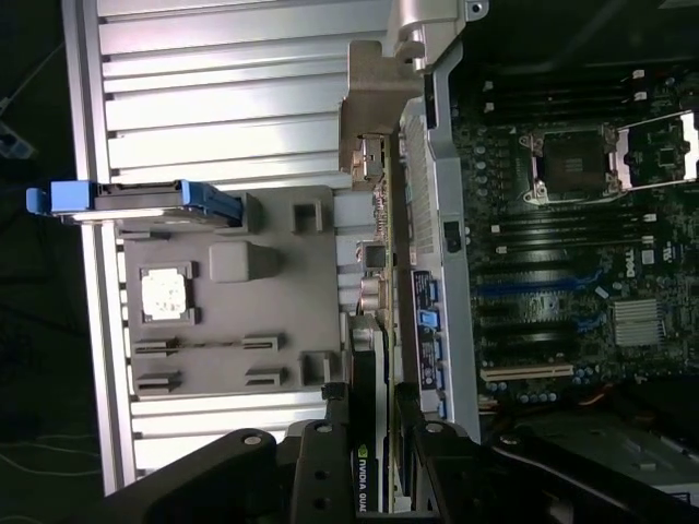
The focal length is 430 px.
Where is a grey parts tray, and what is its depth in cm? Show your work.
Pixel: (234, 310)
Opposite edges: (128, 299), (337, 286)
Size in pixels = sqrt((337 - 128)^2 + (299 - 286)^2) = 209 px
Real size: about 21.6 cm
Distance from the camera = focal length * real size / size in pixels = 430 * 21.6 / 209 = 44.4 cm
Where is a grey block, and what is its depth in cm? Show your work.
Pixel: (241, 261)
Opposite edges: (243, 240), (245, 280)
Size in pixels = sqrt((245 - 243)^2 + (280 - 240)^2) = 40 px
Real size: about 2.8 cm
Distance from the camera = focal length * real size / size in pixels = 430 * 2.8 / 40 = 30.1 cm
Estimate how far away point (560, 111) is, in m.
0.417
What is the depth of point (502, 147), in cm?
41.8
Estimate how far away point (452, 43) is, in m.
0.279
